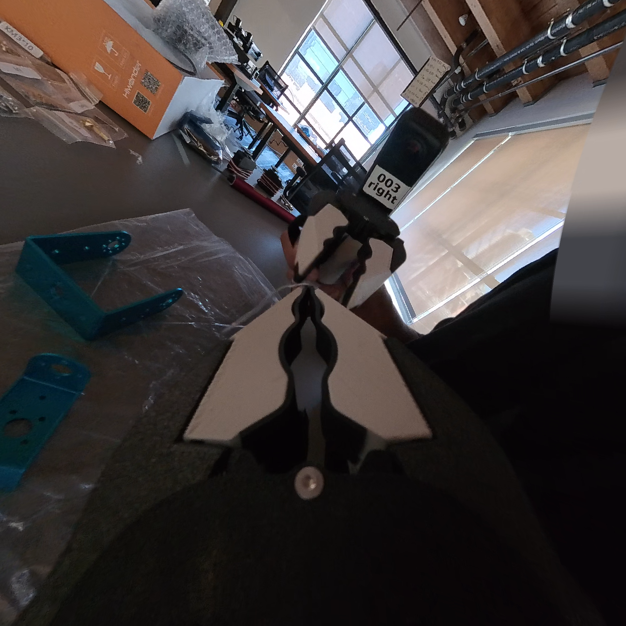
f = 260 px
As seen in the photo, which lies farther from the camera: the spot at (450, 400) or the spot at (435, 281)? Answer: The spot at (435, 281) is further.
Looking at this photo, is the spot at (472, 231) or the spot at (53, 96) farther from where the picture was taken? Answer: The spot at (472, 231) is the farther one.
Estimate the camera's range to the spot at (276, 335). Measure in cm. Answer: Somewhere near 9.7 centimeters.
